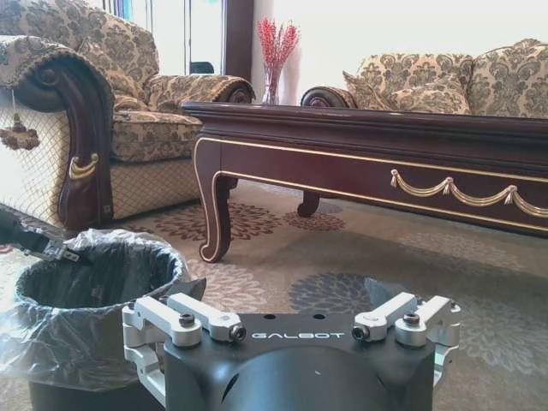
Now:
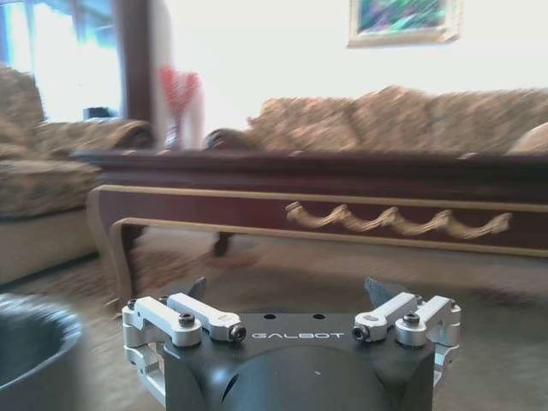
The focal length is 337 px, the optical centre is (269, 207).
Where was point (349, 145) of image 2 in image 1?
[460, 110]
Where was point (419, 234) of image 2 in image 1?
[543, 218]
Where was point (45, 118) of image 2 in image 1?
[158, 71]
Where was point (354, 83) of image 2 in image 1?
[475, 37]
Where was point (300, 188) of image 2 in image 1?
[402, 154]
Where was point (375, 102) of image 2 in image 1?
[498, 61]
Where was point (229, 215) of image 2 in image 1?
[322, 176]
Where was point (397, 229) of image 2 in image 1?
[514, 209]
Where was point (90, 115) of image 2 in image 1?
[192, 70]
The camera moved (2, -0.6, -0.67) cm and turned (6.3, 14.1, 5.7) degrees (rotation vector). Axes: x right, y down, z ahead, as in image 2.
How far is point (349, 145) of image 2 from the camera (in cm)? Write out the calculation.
Match in image 1: (460, 110)
Lens distortion: small
With the camera's turn undone = (460, 110) rotated by (-6.3, -14.1, -5.7) degrees = (352, 144)
Parallax in x = 352 − 349 = 3 px, too small to triangulate
Depth ≈ 229.6 cm
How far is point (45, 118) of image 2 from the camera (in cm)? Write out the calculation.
Match in image 1: (158, 71)
Lens distortion: small
With the camera's turn undone = (158, 71) rotated by (-6.3, -14.1, -5.7) degrees = (49, 115)
Parallax in x = 49 − 45 = 4 px, too small to triangulate
Depth ≈ 190.4 cm
